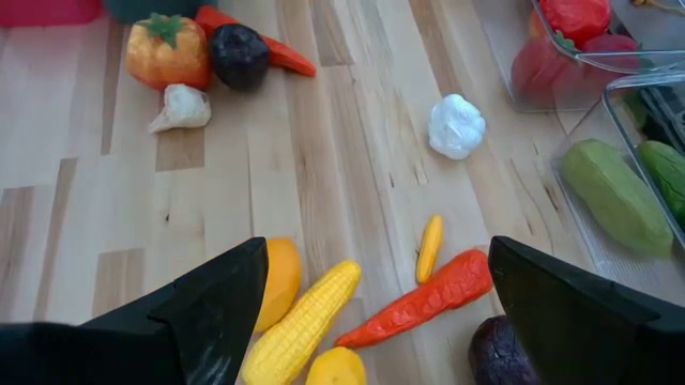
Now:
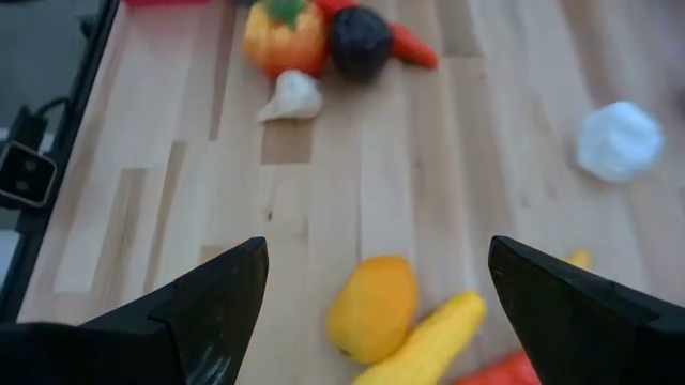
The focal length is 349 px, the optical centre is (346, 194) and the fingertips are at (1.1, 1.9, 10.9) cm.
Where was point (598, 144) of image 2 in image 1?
[442, 130]
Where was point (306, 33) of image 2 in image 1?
[188, 50]
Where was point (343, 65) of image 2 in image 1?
[224, 78]
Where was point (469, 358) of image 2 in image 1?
[348, 314]
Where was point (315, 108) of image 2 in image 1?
[203, 117]
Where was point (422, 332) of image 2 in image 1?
[306, 298]
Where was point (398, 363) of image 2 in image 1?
[285, 326]
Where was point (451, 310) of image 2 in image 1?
[331, 277]
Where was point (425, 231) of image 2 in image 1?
[310, 216]
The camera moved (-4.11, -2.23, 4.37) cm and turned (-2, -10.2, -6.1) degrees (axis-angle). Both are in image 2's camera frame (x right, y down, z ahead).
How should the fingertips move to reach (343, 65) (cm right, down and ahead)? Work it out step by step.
In image 1: (224, 78)
Lens distortion: small
Without the rotation = (224, 78) rotated by (2, 10.2, 6.1) degrees = (302, 61)
Parallax in x = 302 − 343 = -41 px
Pixels from centre = 302 − 346 = -44 px
Depth = (focal length × move right − pixels from centre × move ahead) / parallax = (349 × (-4.11) − (-44) × 4.37) / (-41) = (-1434.39 − (-192.28)) / (-41) = -1242.11 / (-41) = 30.3 cm
Right of the camera = (x − centre x) × depth / focal length = (343 − 346) × 30.3 / 349 = -0.3 cm
Down from the camera = (y − centre y) × depth / focal length = (65 − 194) × 30.3 / 349 = -11.2 cm
Offset = (right, down, depth) − fingertips = (-0.3, -11.2, 30.3) − (1.1, 1.9, 10.9) = (-1.4, -13.1, 19.4) cm
Would closing now pinch that exact spot? no
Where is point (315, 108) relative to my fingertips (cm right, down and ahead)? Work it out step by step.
In image 1: (203, 117)
Lens distortion: small
Without the rotation = (203, 117) rotated by (2, 10.2, 6.1) degrees = (279, 98)
Parallax in x = 279 − 315 = -36 px
Pixels from centre = 279 − 346 = -67 px
Depth = (focal length × move right − pixels from centre × move ahead) / parallax = (349 × (-4.11) − (-67) × 4.37) / (-36) = (-1434.39 − (-292.79)) / (-36) = -1141.6 / (-36) = 31.7 cm
Right of the camera = (x − centre x) × depth / focal length = (315 − 346) × 31.7 / 349 = -2.8 cm
Down from the camera = (y − centre y) × depth / focal length = (108 − 194) × 31.7 / 349 = -7.8 cm
Offset = (right, down, depth) − fingertips = (-2.8, -7.8, 31.7) − (1.1, 1.9, 10.9) = (-3.9, -9.7, 20.8) cm
Would closing now pinch that exact spot? no
